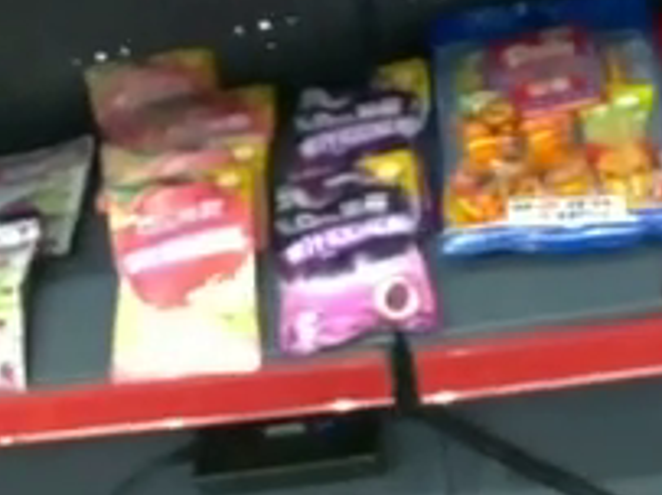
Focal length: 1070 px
[request] Could you estimate how far the spot at (229, 483) is from the camera?
A. 112 cm
B. 66 cm
C. 189 cm
D. 39 cm
[reply] A.
[request] What's the range from the camera to the spot at (595, 434)?
A. 111 cm
B. 44 cm
C. 70 cm
[reply] A.
[request] checking depth order, the spot at (53, 83) or the spot at (17, 493) nearer the camera?
A. the spot at (17, 493)
B. the spot at (53, 83)
[reply] B.
[request] From where the camera stands, is the spot at (481, 232) or the spot at (487, 4) closer?
A. the spot at (481, 232)
B. the spot at (487, 4)
[reply] A.
[request] Estimate how far from the lens the spot at (500, 389) is.
A. 357 cm
B. 34 cm
C. 75 cm
D. 164 cm
[reply] C.
[request] How far from the spot at (229, 483) is the spot at (500, 389)?
A. 81 cm
B. 46 cm
[reply] B.
